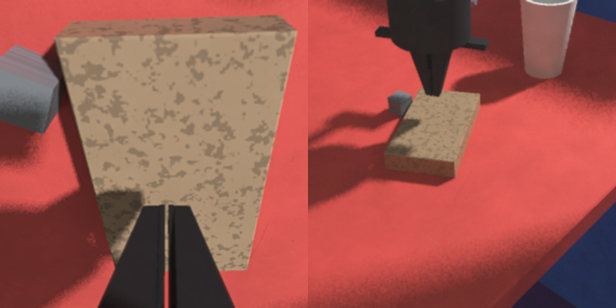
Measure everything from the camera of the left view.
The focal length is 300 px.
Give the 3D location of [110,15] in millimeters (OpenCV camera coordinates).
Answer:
(-15, -47, 104)

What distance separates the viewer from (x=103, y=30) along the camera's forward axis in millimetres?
94

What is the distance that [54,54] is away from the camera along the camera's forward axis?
0.372 ft

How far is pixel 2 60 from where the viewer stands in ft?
0.332

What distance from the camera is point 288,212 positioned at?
0.158 m

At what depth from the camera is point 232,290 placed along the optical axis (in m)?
0.209

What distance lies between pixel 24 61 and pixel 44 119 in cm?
2.0

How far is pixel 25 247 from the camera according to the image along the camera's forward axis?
18.9 centimetres

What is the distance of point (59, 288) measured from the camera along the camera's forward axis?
218 millimetres

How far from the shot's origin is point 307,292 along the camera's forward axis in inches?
8.10

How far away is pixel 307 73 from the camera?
0.111 metres

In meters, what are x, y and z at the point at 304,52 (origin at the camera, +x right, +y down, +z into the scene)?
(0.055, -0.037, 0.106)

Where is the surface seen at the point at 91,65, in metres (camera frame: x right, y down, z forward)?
(-0.019, -0.027, 0.094)
